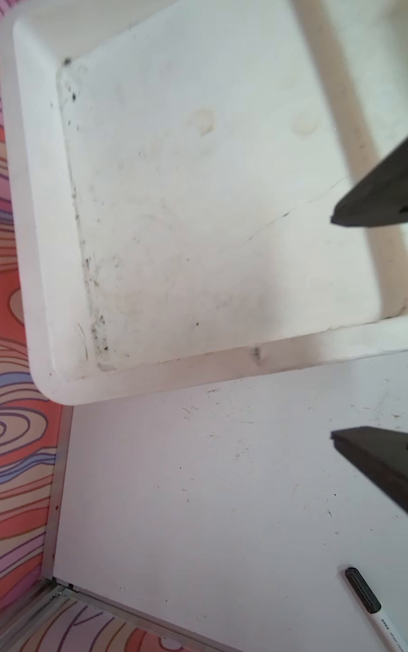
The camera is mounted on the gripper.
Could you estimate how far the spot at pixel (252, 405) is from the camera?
15.8 in
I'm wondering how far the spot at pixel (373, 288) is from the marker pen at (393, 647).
15.9 in
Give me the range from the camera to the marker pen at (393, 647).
12.9 in
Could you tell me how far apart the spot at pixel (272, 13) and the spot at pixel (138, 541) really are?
21.9 in
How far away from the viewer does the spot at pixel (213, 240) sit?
7.2 in
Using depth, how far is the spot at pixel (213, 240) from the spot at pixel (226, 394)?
10.7 in
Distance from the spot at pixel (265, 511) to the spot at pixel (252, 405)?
5.1 in
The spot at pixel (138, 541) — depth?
16.5 in
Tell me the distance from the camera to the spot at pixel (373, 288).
6.2 in
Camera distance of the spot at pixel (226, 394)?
16.2 in
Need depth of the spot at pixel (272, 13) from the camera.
7.5 in
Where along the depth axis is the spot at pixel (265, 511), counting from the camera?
15.1 in
